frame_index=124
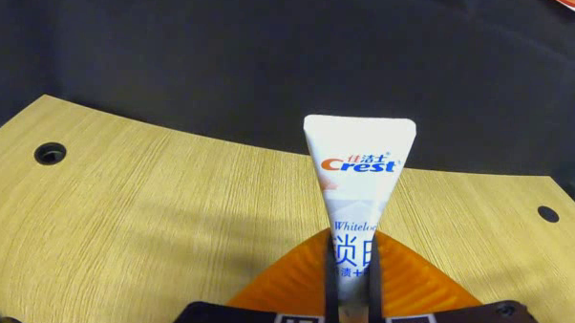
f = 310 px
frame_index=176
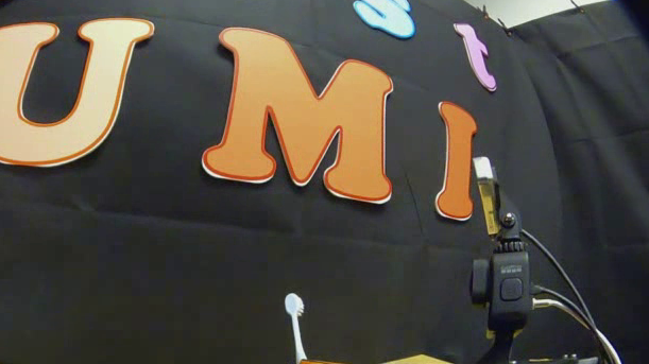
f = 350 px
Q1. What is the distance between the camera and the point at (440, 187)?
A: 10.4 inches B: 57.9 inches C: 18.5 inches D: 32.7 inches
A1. D

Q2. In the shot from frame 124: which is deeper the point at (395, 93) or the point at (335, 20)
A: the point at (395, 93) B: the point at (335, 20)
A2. A

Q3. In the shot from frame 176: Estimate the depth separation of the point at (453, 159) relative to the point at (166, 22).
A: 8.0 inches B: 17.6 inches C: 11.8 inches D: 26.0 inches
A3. C

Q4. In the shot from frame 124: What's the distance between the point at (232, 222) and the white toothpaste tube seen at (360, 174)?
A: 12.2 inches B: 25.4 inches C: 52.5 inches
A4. A

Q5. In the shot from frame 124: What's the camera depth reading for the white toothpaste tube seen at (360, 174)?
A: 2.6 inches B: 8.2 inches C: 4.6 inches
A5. C

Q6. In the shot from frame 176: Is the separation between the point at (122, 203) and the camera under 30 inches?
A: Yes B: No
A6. A

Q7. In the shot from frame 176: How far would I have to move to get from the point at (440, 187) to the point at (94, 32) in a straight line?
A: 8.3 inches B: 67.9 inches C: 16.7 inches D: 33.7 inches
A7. D

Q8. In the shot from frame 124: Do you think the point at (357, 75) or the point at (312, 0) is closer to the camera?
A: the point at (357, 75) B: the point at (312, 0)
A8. B

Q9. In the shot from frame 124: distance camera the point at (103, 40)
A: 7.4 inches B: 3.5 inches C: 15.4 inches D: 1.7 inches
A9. C

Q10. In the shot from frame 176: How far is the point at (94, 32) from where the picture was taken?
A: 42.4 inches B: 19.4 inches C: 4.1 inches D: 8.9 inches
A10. B

